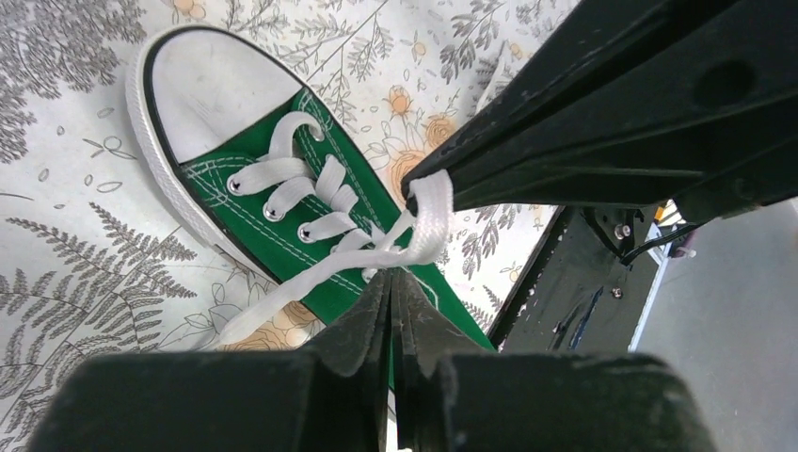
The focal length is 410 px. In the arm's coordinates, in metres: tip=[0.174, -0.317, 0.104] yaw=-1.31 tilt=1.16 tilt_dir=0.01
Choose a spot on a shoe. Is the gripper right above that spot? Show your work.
Shoe: at (267, 179)
Spot straight below the gripper: (317, 293)
Gap right in the image ≈ -0.042 m
Gap up in the image ≈ 0.043 m
Image right, in the arm's axes = (cos(yaw), sin(yaw)) = (cos(-1.31), sin(-1.31)) = (0.258, -0.966)
Image up, in the arm's axes = (-sin(yaw), cos(yaw)) = (0.966, 0.258)
Move = gap right * image right + gap up * image up = -0.042 * (0.258, -0.966) + 0.043 * (0.966, 0.258) = (0.031, 0.052) m
New position = tip + move = (0.174, -0.317) + (0.031, 0.052) = (0.205, -0.265) m
Length of the move = sqrt(0.031^2 + 0.052^2) = 0.061 m
Lined up (within 0.02 m)? 0.061 >= 0.02, so no
